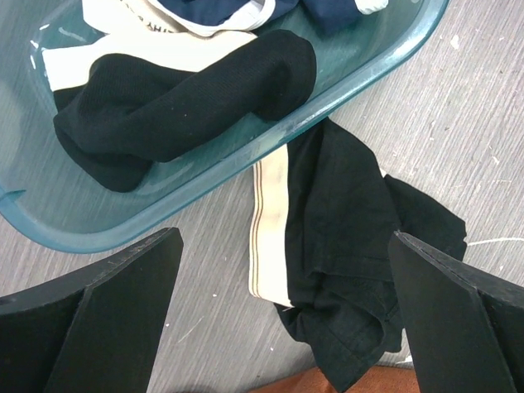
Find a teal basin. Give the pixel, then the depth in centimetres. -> (390, 53), 22.4 centimetres
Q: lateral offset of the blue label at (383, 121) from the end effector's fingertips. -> I can't spot any blue label.
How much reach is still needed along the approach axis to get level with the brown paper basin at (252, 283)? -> I don't see a brown paper basin.
